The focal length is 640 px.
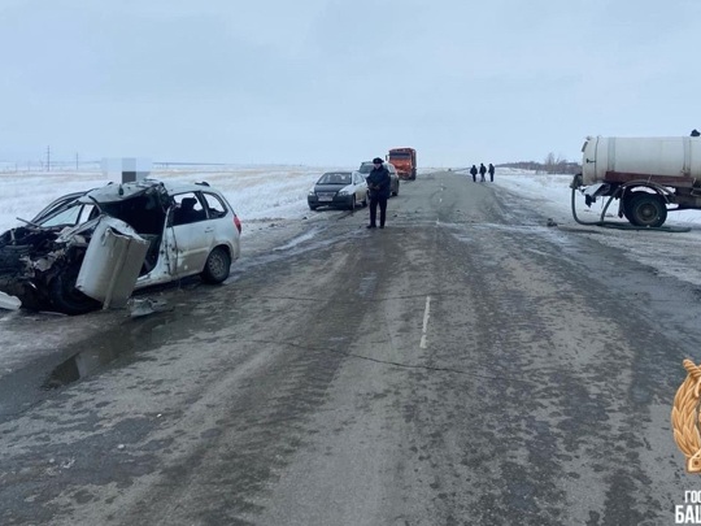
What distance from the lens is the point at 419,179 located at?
68909mm

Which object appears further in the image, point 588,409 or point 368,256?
point 368,256

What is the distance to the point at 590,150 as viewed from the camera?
66.4ft

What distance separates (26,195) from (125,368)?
1596 inches

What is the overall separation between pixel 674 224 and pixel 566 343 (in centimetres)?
1772

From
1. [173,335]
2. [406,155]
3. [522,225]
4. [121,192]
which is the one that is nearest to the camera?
[173,335]

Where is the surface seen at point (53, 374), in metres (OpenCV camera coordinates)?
(-2.75, 1.04, 6.08)

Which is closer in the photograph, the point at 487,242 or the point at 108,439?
the point at 108,439

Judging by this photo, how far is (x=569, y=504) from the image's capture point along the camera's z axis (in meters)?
3.44

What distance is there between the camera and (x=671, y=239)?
16.6 m

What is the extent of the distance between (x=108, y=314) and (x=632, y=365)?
634 centimetres

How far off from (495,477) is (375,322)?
156 inches

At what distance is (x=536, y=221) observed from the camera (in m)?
20.8

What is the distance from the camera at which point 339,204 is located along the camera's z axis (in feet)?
85.5

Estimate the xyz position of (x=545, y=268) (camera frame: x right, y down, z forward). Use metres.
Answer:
(3.51, 0.09, 11.32)

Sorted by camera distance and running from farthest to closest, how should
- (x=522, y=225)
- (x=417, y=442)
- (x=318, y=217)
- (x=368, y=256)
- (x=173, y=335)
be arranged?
(x=318, y=217) > (x=522, y=225) > (x=368, y=256) > (x=173, y=335) > (x=417, y=442)

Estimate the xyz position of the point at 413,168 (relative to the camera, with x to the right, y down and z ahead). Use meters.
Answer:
(5.82, -8.73, 58.67)

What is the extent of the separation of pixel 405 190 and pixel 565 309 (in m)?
36.0

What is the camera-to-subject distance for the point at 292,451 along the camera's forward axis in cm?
421

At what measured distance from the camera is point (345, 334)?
7.13m

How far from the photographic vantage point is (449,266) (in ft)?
38.0

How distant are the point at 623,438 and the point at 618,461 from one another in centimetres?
38

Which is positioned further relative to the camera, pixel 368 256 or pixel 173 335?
pixel 368 256
